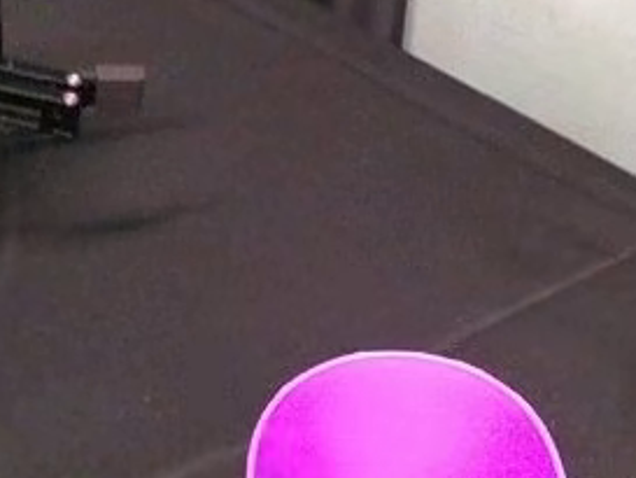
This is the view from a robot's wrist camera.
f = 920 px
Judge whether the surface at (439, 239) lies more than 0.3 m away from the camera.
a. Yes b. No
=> a.
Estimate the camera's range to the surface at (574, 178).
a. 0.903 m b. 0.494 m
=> b.
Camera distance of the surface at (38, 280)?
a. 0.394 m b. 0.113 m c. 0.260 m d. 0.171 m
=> a.
